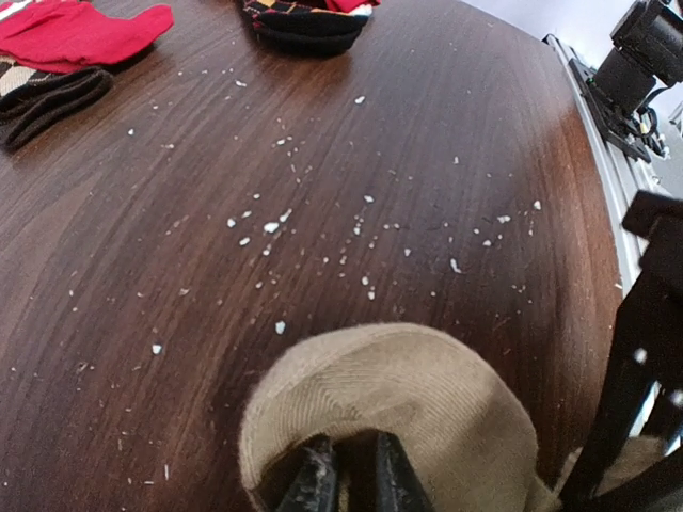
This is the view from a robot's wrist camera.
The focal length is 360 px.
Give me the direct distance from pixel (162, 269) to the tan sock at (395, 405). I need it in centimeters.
I get 9.0 centimeters.
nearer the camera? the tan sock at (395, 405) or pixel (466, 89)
Going with the tan sock at (395, 405).
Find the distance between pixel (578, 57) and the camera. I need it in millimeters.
Roughly 426 millimeters from the viewpoint.
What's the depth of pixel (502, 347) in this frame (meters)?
Somewhere near 0.130 meters.
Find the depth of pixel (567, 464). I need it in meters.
0.110 meters, roughly.
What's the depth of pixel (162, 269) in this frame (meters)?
That's 0.115 meters.
